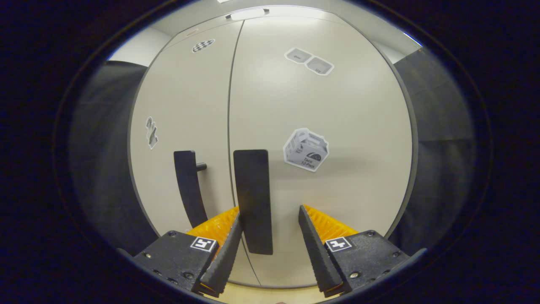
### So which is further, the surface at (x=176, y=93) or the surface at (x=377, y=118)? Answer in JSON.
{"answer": "surface at (x=176, y=93)"}

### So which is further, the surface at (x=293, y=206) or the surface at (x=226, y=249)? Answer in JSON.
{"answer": "surface at (x=293, y=206)"}

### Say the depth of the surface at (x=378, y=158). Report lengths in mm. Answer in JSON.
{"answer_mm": 127}

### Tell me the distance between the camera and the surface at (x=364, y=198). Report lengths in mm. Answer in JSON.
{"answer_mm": 134}

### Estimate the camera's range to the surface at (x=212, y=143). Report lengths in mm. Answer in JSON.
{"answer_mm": 149}

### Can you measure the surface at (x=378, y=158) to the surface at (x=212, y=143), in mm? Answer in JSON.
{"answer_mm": 203}

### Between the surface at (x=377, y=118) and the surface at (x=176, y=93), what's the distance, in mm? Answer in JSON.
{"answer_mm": 281}

